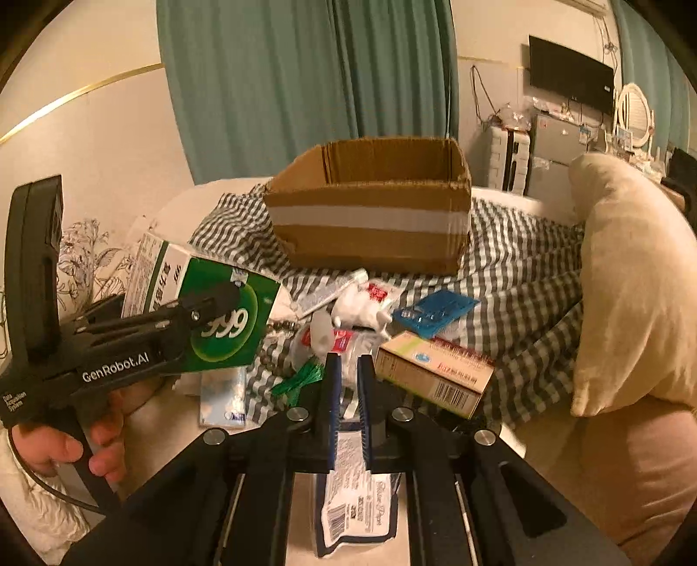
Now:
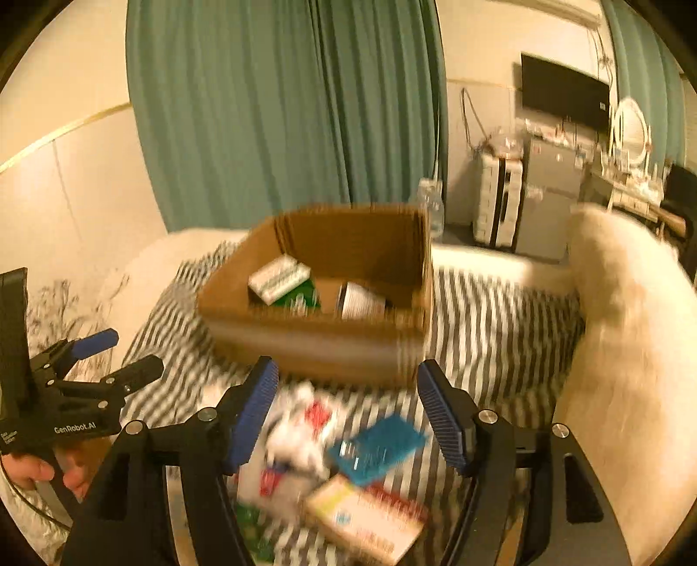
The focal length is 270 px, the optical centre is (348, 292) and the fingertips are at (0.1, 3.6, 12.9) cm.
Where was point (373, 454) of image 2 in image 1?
[433, 312]
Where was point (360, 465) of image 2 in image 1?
[423, 321]
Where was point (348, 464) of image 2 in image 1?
[412, 321]
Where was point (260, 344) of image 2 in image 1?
[325, 224]
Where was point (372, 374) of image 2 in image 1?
[422, 253]
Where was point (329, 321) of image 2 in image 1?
[394, 188]
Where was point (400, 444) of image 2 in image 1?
[456, 304]
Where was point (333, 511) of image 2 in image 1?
[410, 352]
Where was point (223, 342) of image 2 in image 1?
[283, 233]
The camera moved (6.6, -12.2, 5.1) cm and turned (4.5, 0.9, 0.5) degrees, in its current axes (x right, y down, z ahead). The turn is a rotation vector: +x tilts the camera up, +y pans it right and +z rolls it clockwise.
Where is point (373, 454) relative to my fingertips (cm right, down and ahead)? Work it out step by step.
Same point in image 1: (433, 312)
Lens distortion: too large to triangulate
Depth by eye ≈ 24.1 cm
Right of the camera ≈ 2.6 cm
Down from the camera ≈ 16.7 cm
Offset = (right, down, depth) - fingertips = (2.6, 16.7, 24.1) - (0.1, 3.6, 12.9) = (2.5, 13.1, 11.2) cm
Is that point where the fingertips would close? no
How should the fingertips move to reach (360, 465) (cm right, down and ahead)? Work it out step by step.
Same point in image 1: (423, 321)
Lens distortion: too large to triangulate
Depth by eye ≈ 23.0 cm
Right of the camera ≈ 1.2 cm
Down from the camera ≈ 17.5 cm
Offset = (right, down, depth) - fingertips = (1.2, 17.5, 23.0) - (0.1, 3.6, 12.9) = (1.1, 13.9, 10.1) cm
Is that point where the fingertips would close? no
